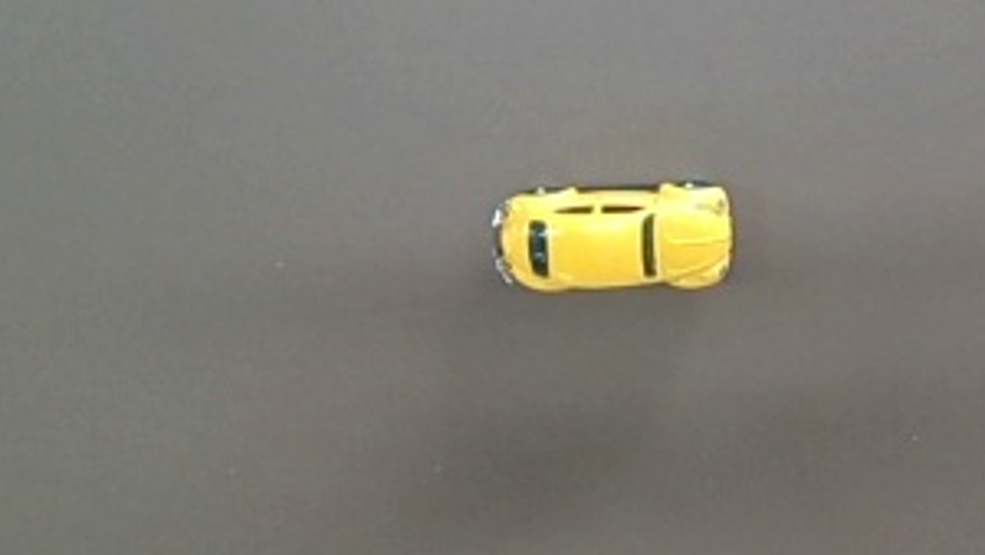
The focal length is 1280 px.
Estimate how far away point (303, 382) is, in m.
0.623
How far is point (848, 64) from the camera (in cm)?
58.5
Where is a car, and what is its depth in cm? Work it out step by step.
Pixel: (609, 234)
Edges: (497, 240), (734, 233)
Size in pixels = sqrt((734 - 497)^2 + (240 - 233)^2) = 237 px
Physical size ≈ 10.8 cm
Distance = focal length * physical size / size in pixels = 1280 * 10.8 / 237 = 58.3 cm
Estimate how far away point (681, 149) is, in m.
0.595
